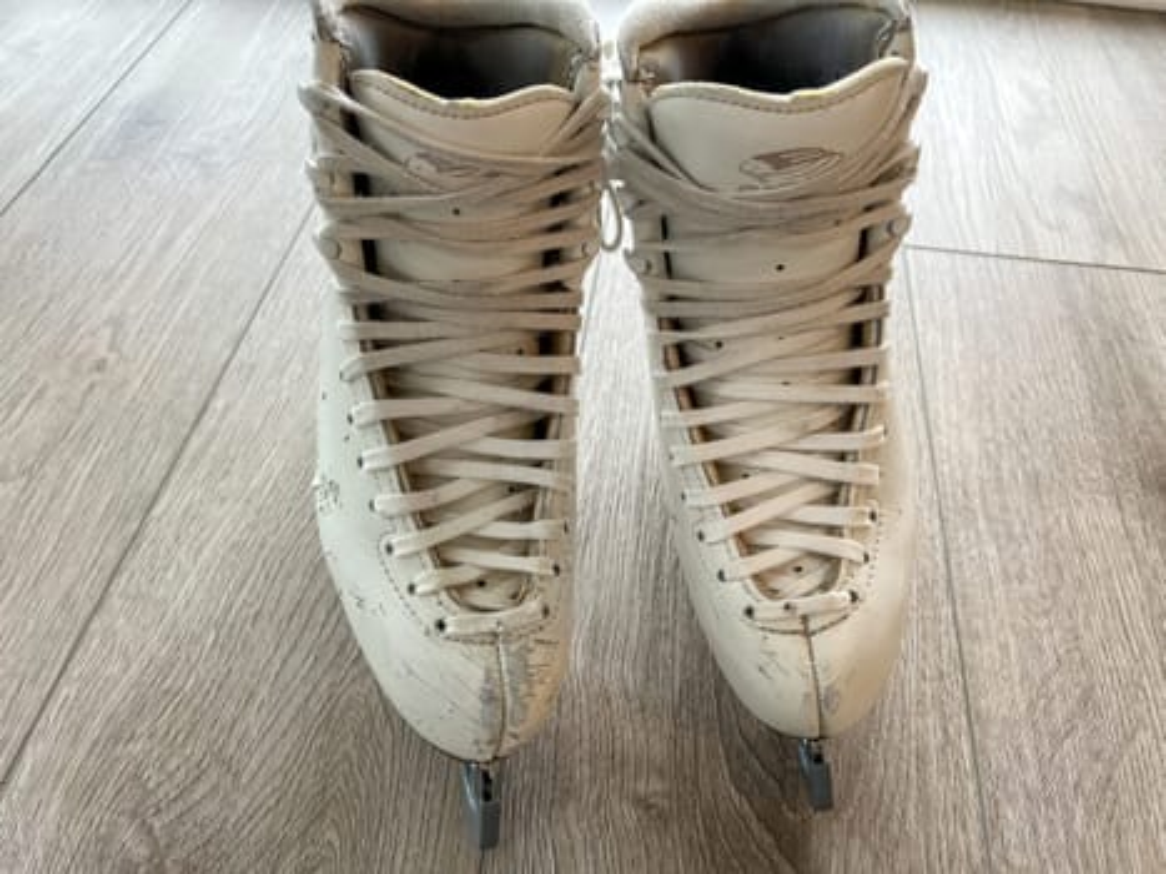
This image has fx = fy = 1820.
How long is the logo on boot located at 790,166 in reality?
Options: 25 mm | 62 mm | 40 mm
40 mm
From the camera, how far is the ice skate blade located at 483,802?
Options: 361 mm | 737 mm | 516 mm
737 mm
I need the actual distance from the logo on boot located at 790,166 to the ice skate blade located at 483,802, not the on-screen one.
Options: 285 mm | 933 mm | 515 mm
285 mm
